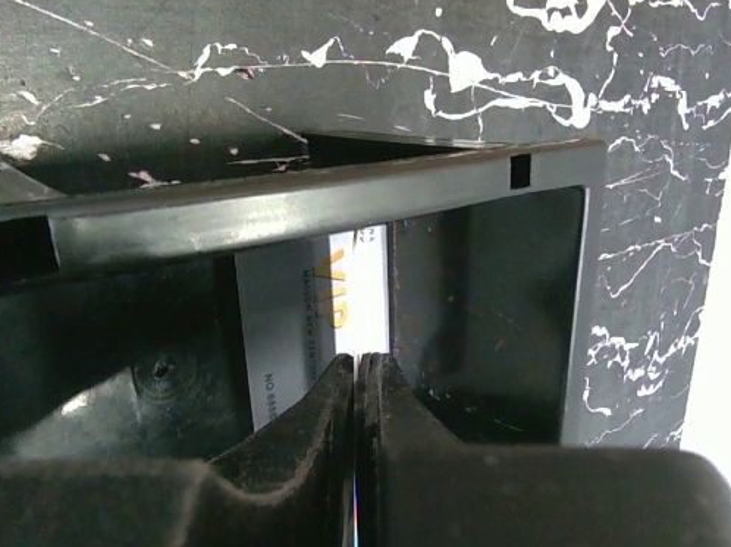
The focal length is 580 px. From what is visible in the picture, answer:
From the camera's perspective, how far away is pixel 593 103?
26.2 centimetres

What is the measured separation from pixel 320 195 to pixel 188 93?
80 mm

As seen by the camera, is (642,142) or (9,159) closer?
(9,159)

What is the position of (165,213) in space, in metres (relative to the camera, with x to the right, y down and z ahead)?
(-0.026, -0.008, 0.078)

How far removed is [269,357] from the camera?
0.592ft

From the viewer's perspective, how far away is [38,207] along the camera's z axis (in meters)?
0.07

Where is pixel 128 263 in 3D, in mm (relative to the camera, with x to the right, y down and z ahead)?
(-31, -1, 76)

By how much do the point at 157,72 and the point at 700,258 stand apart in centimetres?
36.0

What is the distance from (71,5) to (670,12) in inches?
10.79

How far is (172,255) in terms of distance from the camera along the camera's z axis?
79 mm

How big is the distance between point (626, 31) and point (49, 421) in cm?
27.7

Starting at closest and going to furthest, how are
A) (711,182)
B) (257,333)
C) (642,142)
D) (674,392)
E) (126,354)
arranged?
(126,354) → (257,333) → (642,142) → (711,182) → (674,392)

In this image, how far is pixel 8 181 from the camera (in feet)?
0.40

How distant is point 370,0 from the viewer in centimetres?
17.9

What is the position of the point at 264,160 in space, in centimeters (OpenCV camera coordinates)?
(-2.9, -3.3, 17.0)

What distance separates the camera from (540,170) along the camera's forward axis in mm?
122

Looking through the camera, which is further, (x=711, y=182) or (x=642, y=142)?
(x=711, y=182)

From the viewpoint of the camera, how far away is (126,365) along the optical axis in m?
0.15

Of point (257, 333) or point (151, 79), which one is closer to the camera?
point (151, 79)

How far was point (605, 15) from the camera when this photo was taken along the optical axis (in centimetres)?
25.2

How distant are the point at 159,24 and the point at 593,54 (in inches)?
7.47

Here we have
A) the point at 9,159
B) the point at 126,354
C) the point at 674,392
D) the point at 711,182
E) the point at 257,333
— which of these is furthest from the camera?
the point at 674,392

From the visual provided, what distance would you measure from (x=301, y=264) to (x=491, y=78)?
105 millimetres
